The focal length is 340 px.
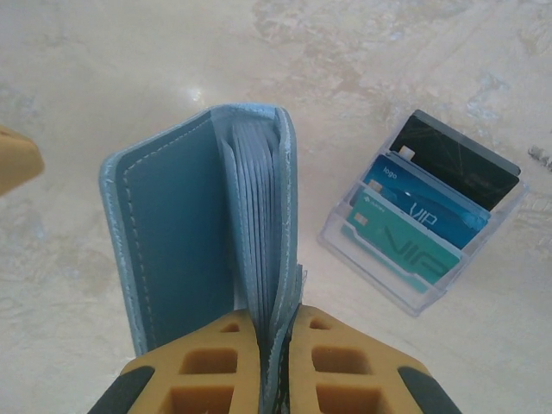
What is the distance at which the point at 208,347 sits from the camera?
0.072 metres

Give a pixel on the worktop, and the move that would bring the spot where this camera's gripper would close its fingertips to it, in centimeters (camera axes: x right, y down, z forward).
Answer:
(103, 69), offset (-21.4, -20.4, 32.9)

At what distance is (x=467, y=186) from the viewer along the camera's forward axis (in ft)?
0.837

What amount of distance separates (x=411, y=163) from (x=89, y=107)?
14.51 inches

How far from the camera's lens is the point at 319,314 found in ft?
0.288

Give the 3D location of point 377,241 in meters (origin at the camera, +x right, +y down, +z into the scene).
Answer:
(0.086, 0.031, 0.283)

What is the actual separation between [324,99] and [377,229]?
6.37 inches

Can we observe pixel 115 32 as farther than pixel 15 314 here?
Yes

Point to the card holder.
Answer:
(185, 233)

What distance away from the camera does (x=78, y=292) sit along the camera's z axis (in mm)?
329

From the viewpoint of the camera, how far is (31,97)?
42.3 centimetres

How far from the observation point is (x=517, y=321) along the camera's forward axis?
0.270 m

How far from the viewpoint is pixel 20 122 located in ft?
1.353

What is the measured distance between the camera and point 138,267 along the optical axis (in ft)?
0.246

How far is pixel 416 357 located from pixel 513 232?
0.453ft

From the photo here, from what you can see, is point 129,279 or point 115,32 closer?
point 129,279

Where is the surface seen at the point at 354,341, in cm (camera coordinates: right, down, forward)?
(1.7, 3.0, 7.3)

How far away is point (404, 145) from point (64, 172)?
35.7 cm

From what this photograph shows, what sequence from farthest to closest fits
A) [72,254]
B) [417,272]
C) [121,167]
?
[72,254] > [417,272] > [121,167]
